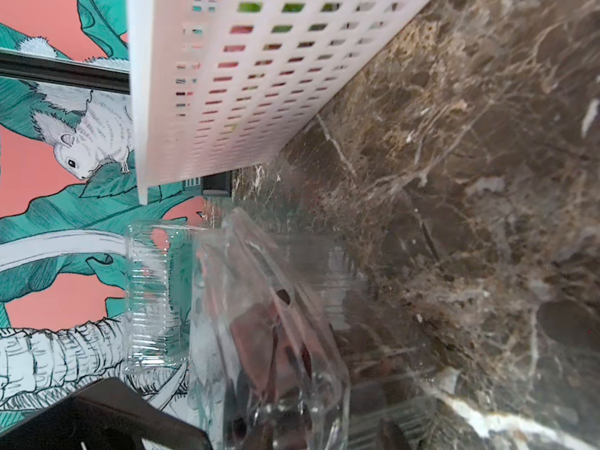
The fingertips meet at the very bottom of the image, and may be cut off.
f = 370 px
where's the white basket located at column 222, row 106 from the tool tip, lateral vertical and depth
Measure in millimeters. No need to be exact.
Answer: left 46, up 57 and forward 114
